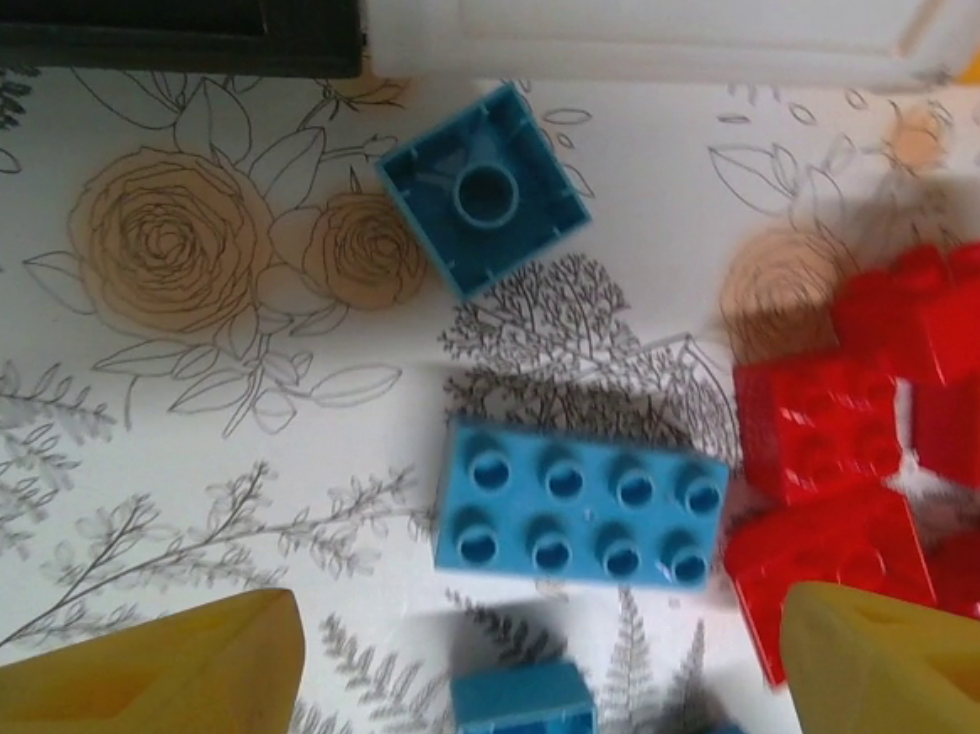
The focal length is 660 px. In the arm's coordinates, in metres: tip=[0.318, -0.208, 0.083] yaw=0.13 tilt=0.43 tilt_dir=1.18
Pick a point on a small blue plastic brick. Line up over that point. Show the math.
Small blue plastic brick: at (526, 719)
Where the gripper would land: (491, 518)
Error right in the image ~ 0.006 m
Error up in the image ~ -0.045 m
Image right, in the arm's axes = (cos(yaw), sin(yaw)) = (cos(0.13), sin(0.13)) = (0.992, 0.130)
Image up, in the arm's axes = (-sin(yaw), cos(yaw)) = (-0.130, 0.992)
Move = error right * image right + error up * image up = 0.006 * (0.992, 0.130) + (-0.045) * (-0.130, 0.992) = (0.012, -0.044) m
Goal = tip + move = (0.318, -0.208) + (0.012, -0.044) = (0.330, -0.252) m
Length of the move = sqrt(0.012**2 + (-0.044)**2) = 0.046 m
Lined up to begin with (within 0.02 m)? 0.046 >= 0.02, so no
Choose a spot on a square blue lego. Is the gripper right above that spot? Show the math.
Square blue lego: at (480, 187)
Where the gripper would land: (491, 518)
Error right in the image ~ -0.001 m
Error up in the image ~ 0.070 m
Image right, in the arm's axes = (cos(yaw), sin(yaw)) = (cos(0.13), sin(0.13)) = (0.992, 0.130)
Image up, in the arm's axes = (-sin(yaw), cos(yaw)) = (-0.130, 0.992)
Move = error right * image right + error up * image up = -0.001 * (0.992, 0.130) + 0.070 * (-0.130, 0.992) = (-0.010, 0.069) m
Goal = tip + move = (0.318, -0.208) + (-0.010, 0.069) = (0.308, -0.139) m
Length of the move = sqrt((-0.010)**2 + 0.069**2) = 0.070 m
Lined up (within 0.02 m)? 0.070 >= 0.02, so no
